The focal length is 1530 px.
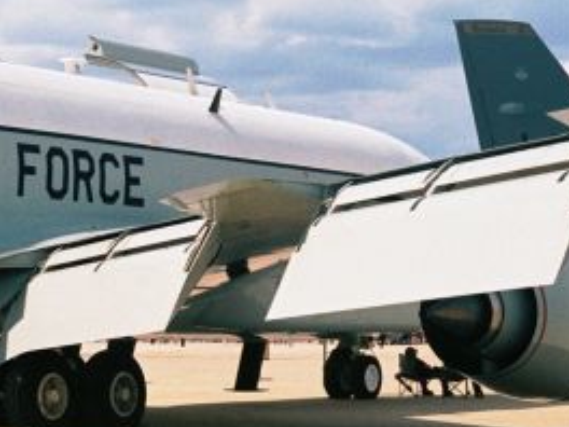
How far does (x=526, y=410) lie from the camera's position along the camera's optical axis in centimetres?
2108

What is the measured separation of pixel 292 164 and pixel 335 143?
1111mm

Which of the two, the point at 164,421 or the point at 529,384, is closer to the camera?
the point at 529,384

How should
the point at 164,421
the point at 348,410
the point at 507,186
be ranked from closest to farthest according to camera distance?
the point at 507,186
the point at 164,421
the point at 348,410

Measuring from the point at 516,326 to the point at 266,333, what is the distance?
4.56m

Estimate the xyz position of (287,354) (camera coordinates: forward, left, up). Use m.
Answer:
(55.31, -0.11, -5.08)

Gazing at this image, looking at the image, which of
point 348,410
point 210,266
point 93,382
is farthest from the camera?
point 348,410

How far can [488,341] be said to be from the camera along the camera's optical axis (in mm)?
12765

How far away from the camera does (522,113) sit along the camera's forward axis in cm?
2447

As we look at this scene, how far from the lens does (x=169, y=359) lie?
4812cm

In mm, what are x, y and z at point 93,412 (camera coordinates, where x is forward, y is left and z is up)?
(14936, 1861, -1945)

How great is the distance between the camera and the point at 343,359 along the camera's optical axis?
23.8m

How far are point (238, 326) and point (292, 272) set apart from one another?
463cm

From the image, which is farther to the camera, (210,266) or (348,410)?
(348,410)

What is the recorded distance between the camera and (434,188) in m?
10.6

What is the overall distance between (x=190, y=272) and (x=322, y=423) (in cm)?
641

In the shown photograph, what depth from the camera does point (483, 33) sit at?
82.5 feet

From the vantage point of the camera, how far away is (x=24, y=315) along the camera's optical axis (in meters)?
13.9

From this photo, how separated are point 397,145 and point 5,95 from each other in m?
7.02

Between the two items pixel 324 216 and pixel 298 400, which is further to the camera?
pixel 298 400

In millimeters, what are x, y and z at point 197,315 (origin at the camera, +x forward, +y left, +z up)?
(15468, 882, -1033)

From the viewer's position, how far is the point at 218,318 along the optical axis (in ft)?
51.1

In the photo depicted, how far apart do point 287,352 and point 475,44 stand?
34798 millimetres
